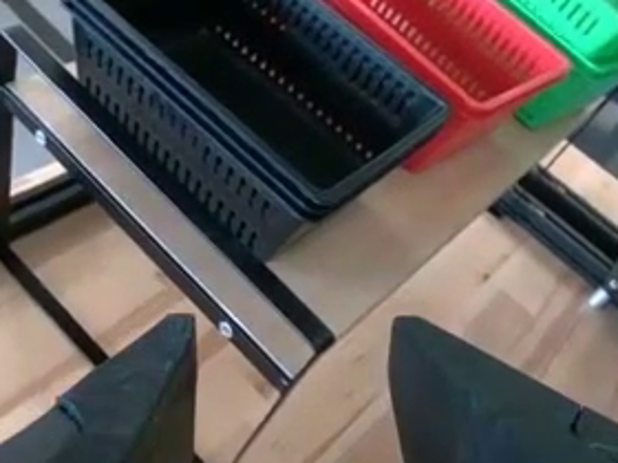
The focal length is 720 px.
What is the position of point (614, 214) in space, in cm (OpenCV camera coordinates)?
(29.0, -1.6, 71.2)

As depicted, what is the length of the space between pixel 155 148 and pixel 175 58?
0.224ft

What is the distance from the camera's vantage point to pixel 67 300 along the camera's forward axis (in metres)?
0.44

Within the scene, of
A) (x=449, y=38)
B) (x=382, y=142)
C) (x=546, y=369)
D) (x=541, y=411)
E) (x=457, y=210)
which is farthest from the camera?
(x=546, y=369)

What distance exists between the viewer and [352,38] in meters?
0.35

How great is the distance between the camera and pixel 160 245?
309 millimetres

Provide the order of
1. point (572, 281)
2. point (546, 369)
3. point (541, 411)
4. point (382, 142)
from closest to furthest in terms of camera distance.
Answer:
point (541, 411), point (382, 142), point (546, 369), point (572, 281)

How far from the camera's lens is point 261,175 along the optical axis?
0.28 metres

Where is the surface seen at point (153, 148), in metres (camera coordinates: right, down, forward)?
(-0.071, -0.038, 0.319)

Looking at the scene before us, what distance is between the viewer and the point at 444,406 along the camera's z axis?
0.09 meters

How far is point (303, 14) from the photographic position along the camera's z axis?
35.6 cm

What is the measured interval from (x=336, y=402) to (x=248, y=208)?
21.6 centimetres

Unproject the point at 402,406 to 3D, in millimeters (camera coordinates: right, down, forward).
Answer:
(13, 24, 100)

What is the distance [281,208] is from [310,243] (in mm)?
59

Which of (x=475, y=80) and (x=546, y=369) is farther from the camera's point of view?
(x=546, y=369)

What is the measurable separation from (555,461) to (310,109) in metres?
0.32

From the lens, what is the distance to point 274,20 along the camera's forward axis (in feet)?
1.20

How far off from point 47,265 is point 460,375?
1.341 ft

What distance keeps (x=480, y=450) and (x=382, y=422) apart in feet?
1.34

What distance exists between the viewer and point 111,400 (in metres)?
0.07

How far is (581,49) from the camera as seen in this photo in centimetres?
47.0

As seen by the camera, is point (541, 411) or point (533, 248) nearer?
point (541, 411)

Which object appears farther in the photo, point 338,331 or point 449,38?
point 449,38
